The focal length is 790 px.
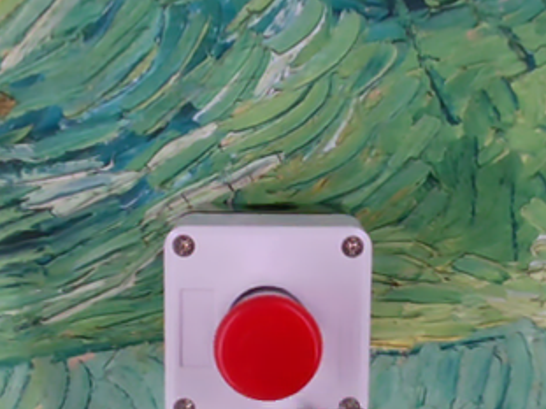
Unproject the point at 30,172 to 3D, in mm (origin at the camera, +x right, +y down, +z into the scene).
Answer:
(-85, -11, 284)

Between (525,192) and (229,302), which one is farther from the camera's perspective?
(525,192)

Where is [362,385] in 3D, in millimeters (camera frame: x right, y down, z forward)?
(27, 55, 238)

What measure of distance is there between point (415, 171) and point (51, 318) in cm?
14.2

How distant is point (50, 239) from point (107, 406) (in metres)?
0.065

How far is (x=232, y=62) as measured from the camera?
280 millimetres

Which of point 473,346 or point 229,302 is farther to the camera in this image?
point 473,346

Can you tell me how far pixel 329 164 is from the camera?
0.284 meters

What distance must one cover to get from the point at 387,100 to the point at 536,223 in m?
0.071

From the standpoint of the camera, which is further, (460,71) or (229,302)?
(460,71)

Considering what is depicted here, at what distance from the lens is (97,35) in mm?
278

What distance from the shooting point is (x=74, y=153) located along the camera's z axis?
0.283 metres

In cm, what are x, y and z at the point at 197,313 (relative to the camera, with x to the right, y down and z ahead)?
(-2.3, 3.3, 23.7)

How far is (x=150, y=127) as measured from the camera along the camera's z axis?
0.282m

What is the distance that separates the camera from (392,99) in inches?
11.09

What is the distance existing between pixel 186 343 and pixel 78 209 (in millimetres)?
75

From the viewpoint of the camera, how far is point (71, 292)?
289 millimetres

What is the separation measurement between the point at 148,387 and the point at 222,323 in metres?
0.090

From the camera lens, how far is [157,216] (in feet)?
0.942

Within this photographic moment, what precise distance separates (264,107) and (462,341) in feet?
0.373

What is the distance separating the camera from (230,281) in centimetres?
23.6
